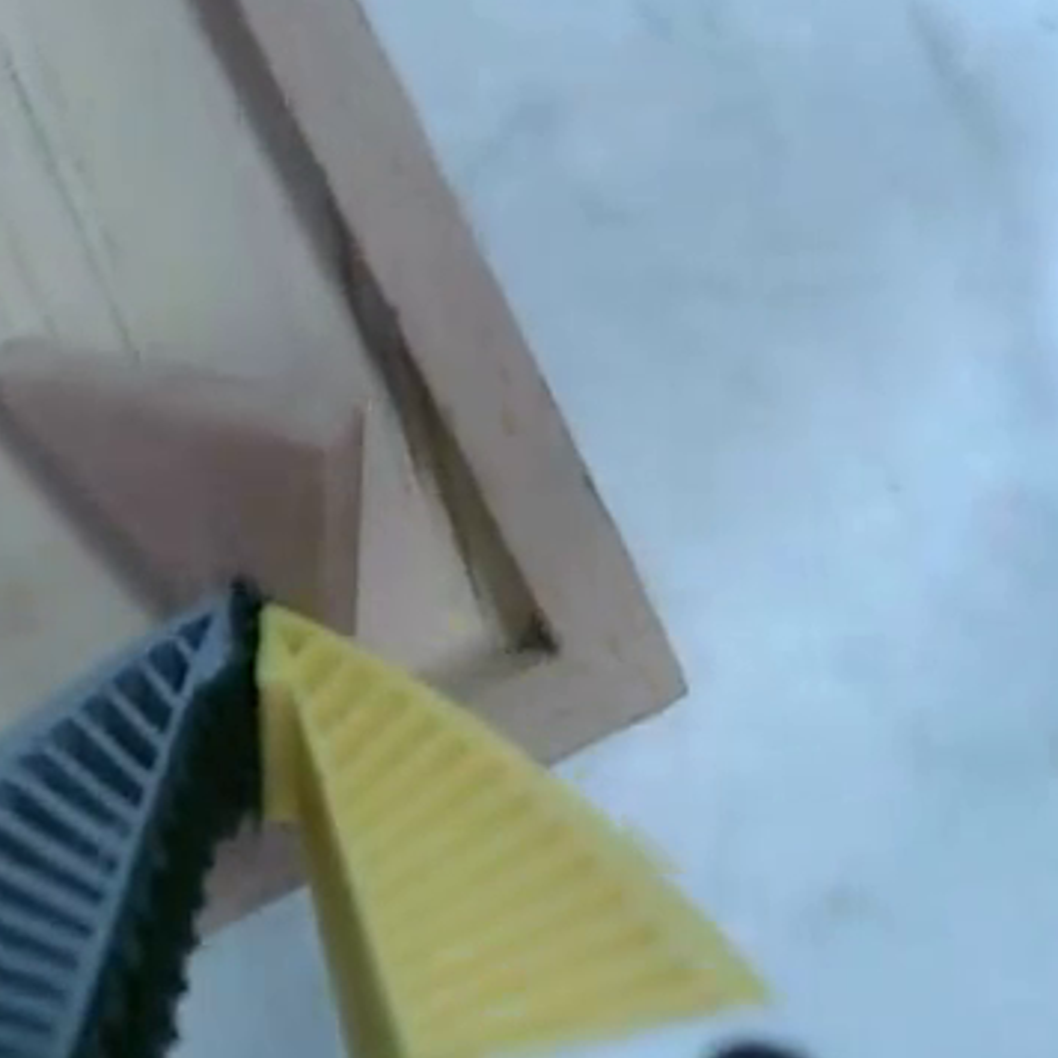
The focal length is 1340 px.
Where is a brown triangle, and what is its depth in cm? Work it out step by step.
Pixel: (206, 479)
Opposite edges: (22, 459), (358, 523)
Size in pixels = √((358 - 22)² + (523 - 459)²) = 342 px
True size ≈ 3.3 cm
Distance = focal length · true size / size in pixels = 1340 · 3.3 / 342 = 12.9 cm
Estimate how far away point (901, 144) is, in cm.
12.8
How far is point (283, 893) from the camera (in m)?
0.13
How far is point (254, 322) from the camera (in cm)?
12.7
